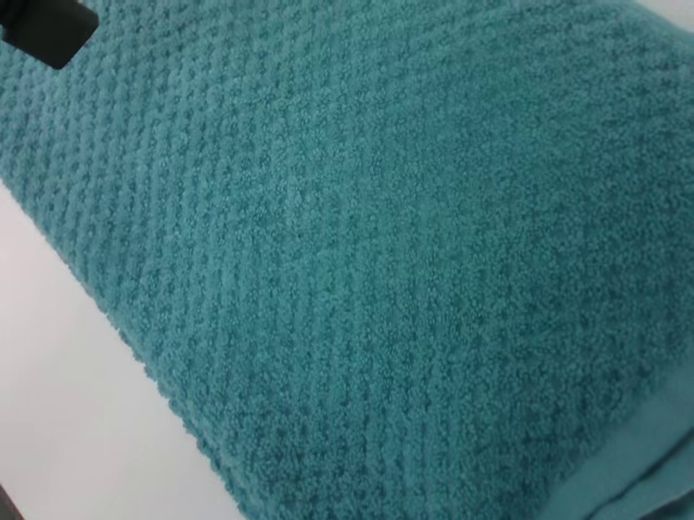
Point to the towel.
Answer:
(380, 272)

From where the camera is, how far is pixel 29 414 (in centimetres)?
25.5

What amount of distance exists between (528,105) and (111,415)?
17.8 cm

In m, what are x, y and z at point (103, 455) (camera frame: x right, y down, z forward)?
(-0.083, 0.074, 0.249)

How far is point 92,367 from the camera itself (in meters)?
0.25

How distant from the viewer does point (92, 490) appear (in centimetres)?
25.0

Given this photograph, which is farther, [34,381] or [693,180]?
[34,381]

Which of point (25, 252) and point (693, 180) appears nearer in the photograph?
point (693, 180)

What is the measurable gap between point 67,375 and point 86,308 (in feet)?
0.09

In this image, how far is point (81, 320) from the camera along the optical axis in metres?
0.25

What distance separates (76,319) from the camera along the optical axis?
0.25m

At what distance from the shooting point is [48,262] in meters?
0.25

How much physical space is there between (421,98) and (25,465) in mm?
198

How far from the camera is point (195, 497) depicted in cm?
23.3

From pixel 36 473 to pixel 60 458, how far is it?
0.040ft

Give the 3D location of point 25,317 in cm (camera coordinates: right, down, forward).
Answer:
(-11.3, 2.4, 25.3)

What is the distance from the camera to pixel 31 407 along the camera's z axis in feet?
0.83
